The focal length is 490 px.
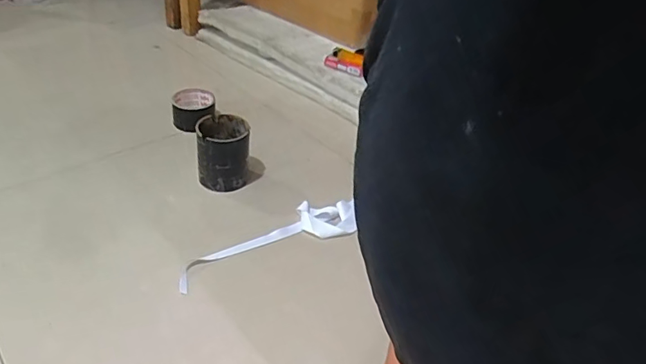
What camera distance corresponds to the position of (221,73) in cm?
110.8

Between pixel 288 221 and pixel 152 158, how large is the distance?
27.2cm

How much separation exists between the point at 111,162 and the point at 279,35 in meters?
0.51

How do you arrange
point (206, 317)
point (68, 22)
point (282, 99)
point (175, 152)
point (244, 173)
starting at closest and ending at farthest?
point (206, 317)
point (244, 173)
point (175, 152)
point (282, 99)
point (68, 22)

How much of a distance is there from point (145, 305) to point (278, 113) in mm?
544

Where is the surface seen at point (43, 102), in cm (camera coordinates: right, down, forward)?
(-59.4, -17.1, 97.4)

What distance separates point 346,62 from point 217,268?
0.55 metres

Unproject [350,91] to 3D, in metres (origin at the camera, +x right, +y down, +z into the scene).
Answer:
(0.048, -0.174, 0.981)

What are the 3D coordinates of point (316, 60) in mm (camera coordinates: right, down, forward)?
(-20, -253, 1056)

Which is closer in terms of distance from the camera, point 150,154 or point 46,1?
point 150,154

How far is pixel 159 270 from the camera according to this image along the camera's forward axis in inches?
24.11

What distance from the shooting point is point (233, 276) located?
622mm

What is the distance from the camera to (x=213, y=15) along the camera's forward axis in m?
1.18

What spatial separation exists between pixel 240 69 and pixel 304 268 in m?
0.62

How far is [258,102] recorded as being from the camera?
1.04 m

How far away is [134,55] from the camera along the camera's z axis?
1.10 metres

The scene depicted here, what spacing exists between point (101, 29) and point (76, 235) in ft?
2.48

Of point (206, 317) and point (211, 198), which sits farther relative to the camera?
point (211, 198)

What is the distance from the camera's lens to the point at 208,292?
1.943ft

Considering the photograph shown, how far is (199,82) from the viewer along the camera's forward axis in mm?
1052

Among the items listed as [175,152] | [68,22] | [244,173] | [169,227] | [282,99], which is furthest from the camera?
[68,22]

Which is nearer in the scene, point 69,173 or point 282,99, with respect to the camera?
point 69,173

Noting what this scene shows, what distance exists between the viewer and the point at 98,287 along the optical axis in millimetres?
571
